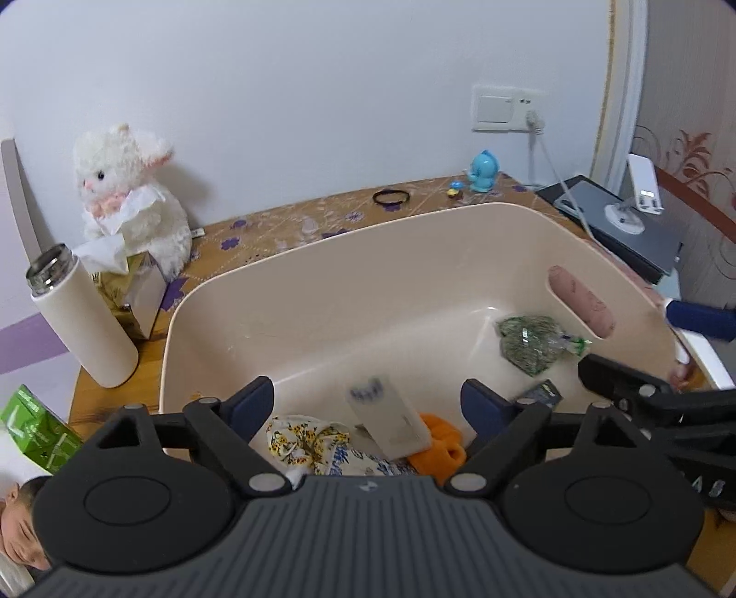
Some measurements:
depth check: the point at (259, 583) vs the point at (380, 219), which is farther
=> the point at (380, 219)
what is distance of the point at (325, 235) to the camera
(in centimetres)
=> ~45.9 cm
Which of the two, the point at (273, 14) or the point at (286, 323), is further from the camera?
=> the point at (273, 14)
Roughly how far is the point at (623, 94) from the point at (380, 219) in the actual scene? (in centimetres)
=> ~68.6 cm
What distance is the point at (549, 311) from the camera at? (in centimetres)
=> ~27.3 cm
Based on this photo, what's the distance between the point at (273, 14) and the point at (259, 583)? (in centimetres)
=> ~53.2 cm
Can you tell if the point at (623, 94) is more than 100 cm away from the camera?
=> no
